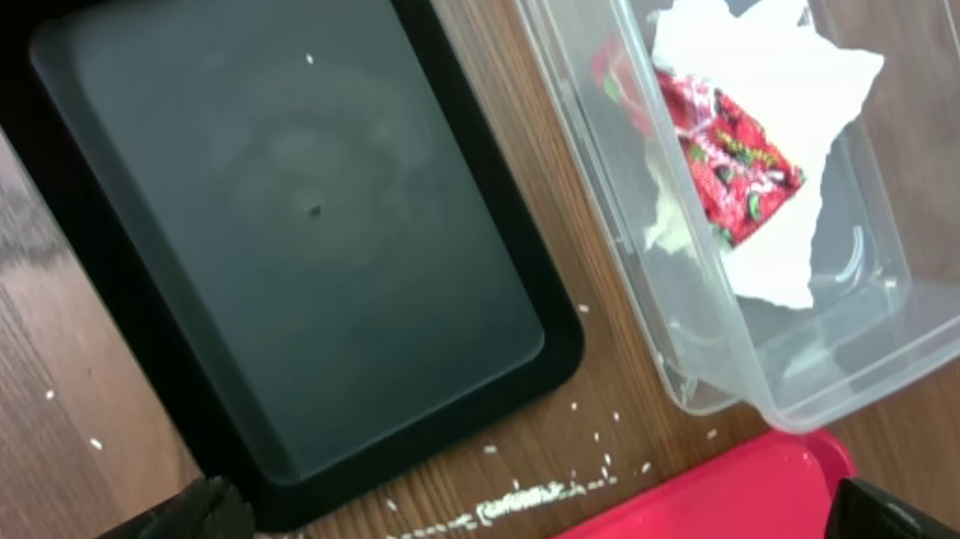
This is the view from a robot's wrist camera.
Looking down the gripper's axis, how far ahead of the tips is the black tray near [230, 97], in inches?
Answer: Around 9.4 in to go.
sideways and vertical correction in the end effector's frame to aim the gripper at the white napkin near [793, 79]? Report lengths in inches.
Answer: You'd move 5.6 in right and 1.3 in up.
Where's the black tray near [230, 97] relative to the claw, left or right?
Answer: Hmm, left.
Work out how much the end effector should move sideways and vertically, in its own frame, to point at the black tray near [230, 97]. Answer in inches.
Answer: The gripper should go 6.0 in left and 1.2 in up.
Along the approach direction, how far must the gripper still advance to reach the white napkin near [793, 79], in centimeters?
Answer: Something like 28.7 cm.
